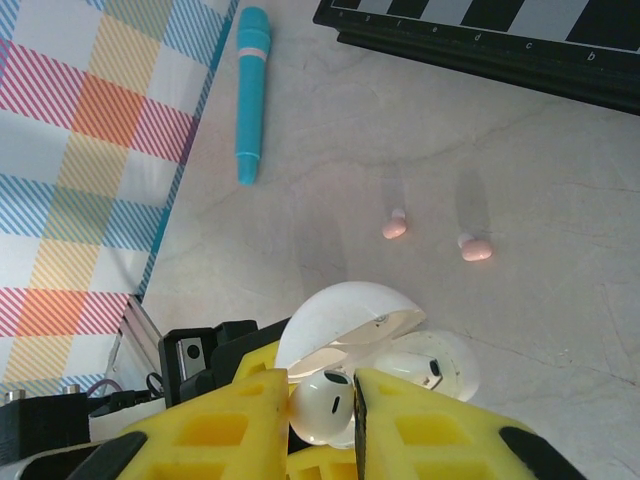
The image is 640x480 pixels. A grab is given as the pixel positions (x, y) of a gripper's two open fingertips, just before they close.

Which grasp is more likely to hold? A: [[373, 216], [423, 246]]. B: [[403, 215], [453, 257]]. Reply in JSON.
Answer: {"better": "A", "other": "finger_hits_object"}

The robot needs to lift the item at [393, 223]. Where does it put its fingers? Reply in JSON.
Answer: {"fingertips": [[383, 219], [415, 233]]}

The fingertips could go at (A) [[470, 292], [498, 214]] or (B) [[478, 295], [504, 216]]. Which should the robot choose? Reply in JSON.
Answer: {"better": "A", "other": "slips"}

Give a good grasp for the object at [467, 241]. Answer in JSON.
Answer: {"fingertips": [[461, 272], [485, 226]]}

